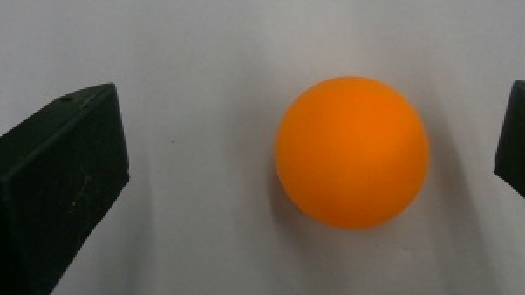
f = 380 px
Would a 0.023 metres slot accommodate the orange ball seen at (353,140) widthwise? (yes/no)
No.
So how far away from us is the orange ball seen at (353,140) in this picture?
8.9 centimetres.
